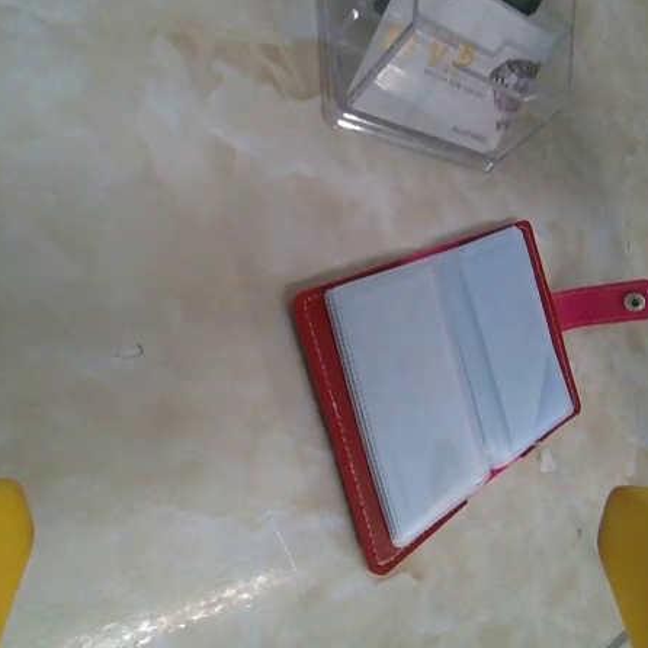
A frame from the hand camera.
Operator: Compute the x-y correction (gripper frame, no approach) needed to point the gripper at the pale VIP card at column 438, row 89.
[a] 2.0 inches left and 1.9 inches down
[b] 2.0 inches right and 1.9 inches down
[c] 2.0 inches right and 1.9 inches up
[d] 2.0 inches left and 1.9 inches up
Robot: c
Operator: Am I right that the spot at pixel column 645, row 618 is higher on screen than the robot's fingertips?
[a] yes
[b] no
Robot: b
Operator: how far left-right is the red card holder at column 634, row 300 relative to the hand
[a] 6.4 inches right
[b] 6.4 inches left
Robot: a
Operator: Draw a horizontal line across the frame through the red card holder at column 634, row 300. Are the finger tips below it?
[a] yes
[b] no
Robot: a
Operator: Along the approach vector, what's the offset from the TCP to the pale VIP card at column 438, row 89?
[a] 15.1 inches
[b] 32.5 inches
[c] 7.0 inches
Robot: c
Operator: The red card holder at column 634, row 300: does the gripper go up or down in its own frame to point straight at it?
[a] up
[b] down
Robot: b
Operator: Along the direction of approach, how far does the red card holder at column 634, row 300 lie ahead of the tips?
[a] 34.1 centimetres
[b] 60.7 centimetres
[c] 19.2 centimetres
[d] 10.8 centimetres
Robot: c
